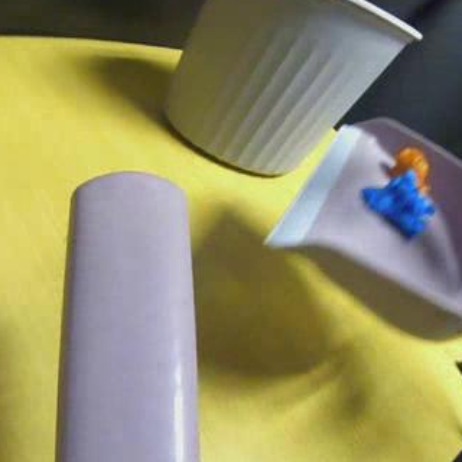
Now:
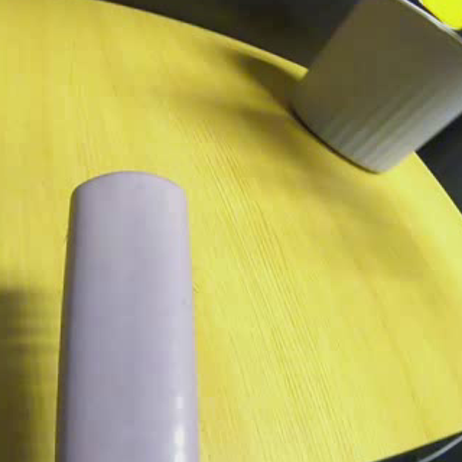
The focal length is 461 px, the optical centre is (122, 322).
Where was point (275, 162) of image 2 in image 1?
hidden
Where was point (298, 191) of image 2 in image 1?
hidden
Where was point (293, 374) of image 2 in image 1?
hidden
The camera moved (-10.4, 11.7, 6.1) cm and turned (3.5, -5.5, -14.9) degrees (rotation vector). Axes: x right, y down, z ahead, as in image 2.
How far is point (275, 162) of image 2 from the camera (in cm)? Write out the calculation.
Same point in image 1: hidden, so can't triangulate
Depth by eye ≈ 38.9 cm
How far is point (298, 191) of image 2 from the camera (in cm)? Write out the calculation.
Same point in image 1: hidden, so can't triangulate
Depth by eye ≈ 37.4 cm
